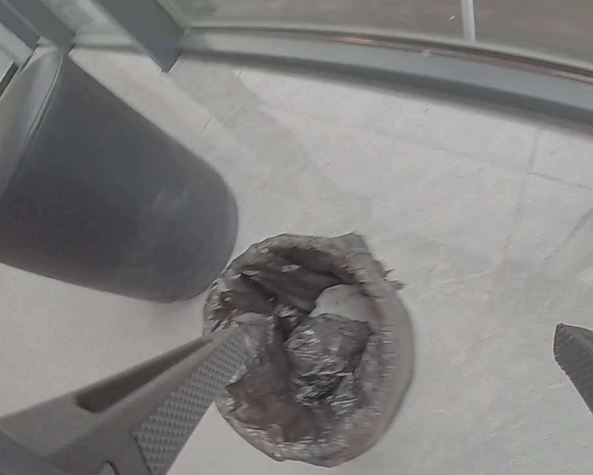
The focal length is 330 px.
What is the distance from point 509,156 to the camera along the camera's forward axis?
0.490 metres

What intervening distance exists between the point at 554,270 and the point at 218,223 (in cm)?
59.6

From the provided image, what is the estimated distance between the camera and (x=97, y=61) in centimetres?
154.1

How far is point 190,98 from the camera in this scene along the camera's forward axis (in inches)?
38.61

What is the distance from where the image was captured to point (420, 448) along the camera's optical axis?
1.533 feet

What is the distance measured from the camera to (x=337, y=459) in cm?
30.6

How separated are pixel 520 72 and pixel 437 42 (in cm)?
18.5

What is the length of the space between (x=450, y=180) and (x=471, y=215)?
75 mm

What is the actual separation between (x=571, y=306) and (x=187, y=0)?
1220 mm

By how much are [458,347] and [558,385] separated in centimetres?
16.3

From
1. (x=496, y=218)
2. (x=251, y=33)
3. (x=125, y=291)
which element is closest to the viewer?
(x=496, y=218)

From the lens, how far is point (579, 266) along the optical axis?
15.72 inches

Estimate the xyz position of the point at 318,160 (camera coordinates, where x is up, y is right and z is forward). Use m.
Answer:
(0.157, 0.041, 0.686)

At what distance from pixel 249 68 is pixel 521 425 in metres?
1.012

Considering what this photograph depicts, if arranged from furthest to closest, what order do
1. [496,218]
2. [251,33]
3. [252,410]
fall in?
[251,33], [496,218], [252,410]

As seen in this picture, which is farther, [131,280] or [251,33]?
[251,33]

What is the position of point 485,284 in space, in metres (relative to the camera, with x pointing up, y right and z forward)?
(-0.084, 0.288, 0.472)

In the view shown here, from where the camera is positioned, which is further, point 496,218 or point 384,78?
point 384,78

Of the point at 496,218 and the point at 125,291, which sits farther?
the point at 125,291

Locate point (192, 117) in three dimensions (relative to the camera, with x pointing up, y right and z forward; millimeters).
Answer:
(330, -312, 940)

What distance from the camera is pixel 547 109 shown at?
1.486ft

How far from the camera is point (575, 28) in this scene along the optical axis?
335mm

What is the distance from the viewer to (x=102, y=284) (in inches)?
22.08
